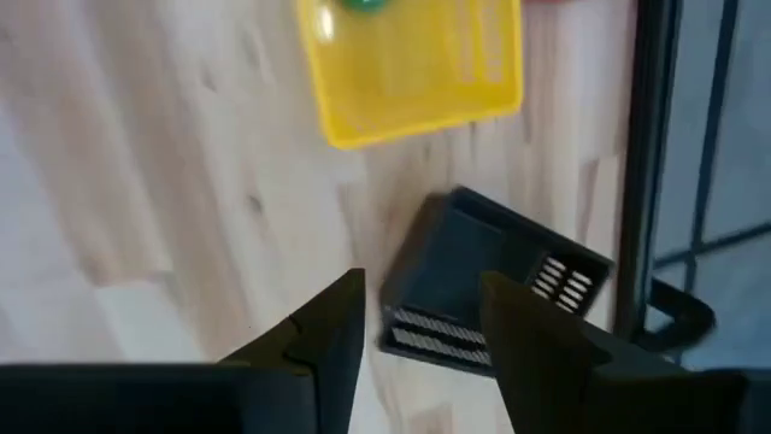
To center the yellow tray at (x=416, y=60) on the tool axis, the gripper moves 0.8 centimeters to the right and 6.2 centimeters up.
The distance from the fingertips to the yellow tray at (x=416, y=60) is 18.2 centimeters.
